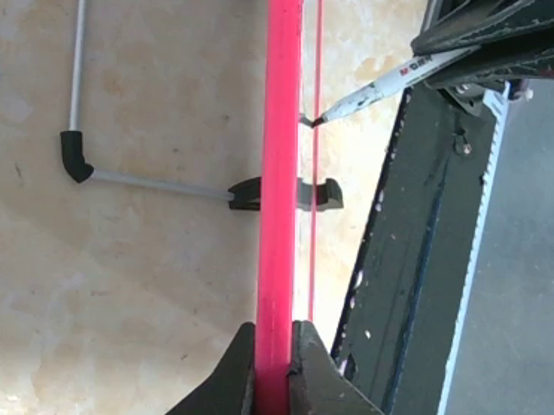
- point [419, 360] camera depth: 48.2 centimeters
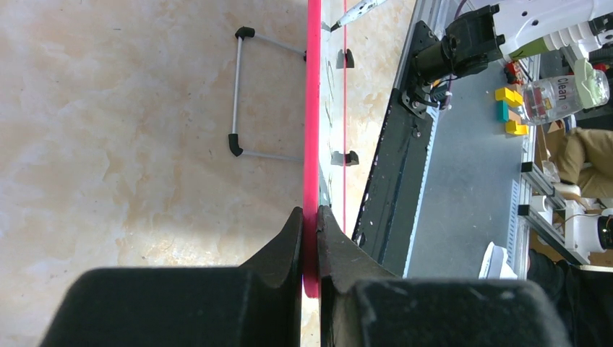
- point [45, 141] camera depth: 25.6 centimeters
